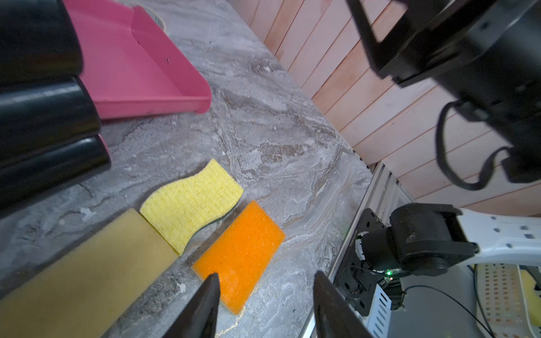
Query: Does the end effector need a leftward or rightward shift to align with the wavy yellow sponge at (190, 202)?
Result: left
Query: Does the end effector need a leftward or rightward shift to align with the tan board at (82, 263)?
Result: left
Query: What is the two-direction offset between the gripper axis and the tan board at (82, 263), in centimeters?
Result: 15.9 centimeters left; 5.1 centimeters down
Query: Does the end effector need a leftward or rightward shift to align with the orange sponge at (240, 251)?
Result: left
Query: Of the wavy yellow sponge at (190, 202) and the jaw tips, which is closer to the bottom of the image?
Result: the jaw tips
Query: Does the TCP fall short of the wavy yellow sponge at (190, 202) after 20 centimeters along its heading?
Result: no
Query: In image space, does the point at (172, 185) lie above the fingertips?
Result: yes
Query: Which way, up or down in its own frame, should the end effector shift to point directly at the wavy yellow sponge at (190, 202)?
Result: down
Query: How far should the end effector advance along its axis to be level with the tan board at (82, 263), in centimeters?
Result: approximately 5.1 centimeters
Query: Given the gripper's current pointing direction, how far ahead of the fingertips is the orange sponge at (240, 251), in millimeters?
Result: approximately 104 millimeters
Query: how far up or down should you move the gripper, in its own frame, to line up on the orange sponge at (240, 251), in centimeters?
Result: 9.8 centimeters down
